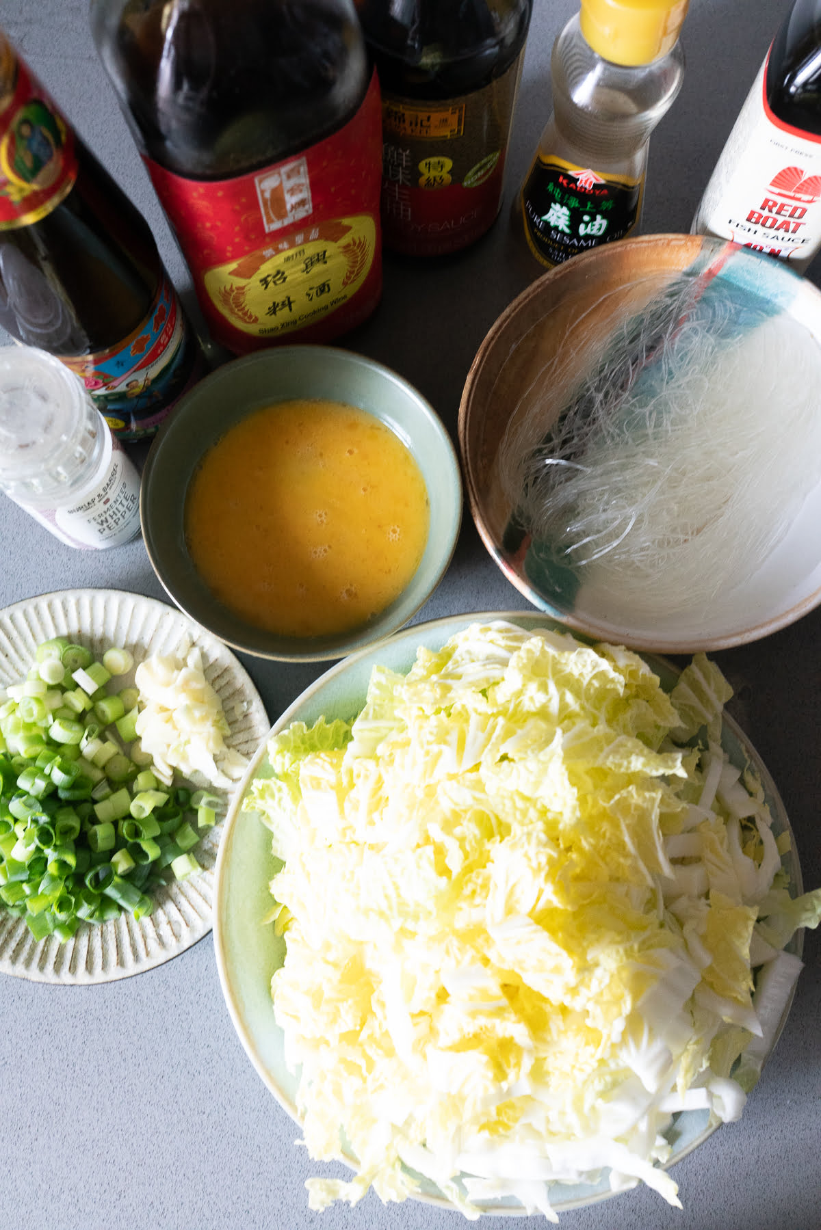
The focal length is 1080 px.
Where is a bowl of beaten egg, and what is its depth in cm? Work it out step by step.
Position in the image: (300, 503)
Edges: (148, 552), (455, 454)
Size in pixels = √((455 − 148)² + (552 − 454)²) = 322 px
True size ≈ 13.4 cm
Depth = focal length × true size / size in pixels = 1080 × 13.4 / 322 = 44.9 cm
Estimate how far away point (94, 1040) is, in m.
0.458
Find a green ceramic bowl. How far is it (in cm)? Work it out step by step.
Position in the image: (249, 397)
Edges: (146, 540), (443, 427)
Size in pixels = √((443 − 146)² + (540 − 427)²) = 318 px
True size ≈ 13.0 cm
Depth = focal length × true size / size in pixels = 1080 × 13.0 / 318 = 44.2 cm
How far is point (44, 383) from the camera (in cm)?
38.8
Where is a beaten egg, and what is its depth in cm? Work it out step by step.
Position in the image: (308, 517)
Edges: (189, 551), (423, 483)
Size in pixels = √((423 − 189)² + (551 − 483)²) = 244 px
True size ≈ 10.1 cm
Depth = focal length × true size / size in pixels = 1080 × 10.1 / 244 = 44.7 cm
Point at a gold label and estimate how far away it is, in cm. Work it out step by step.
Position in the image: (294, 277)
Edges: (219, 310), (375, 241)
Size in pixels = √((375 − 219)² + (310 − 241)²) = 171 px
True size ≈ 6.4 cm
Depth = focal length × true size / size in pixels = 1080 × 6.4 / 171 = 40.4 cm
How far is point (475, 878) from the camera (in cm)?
36.0
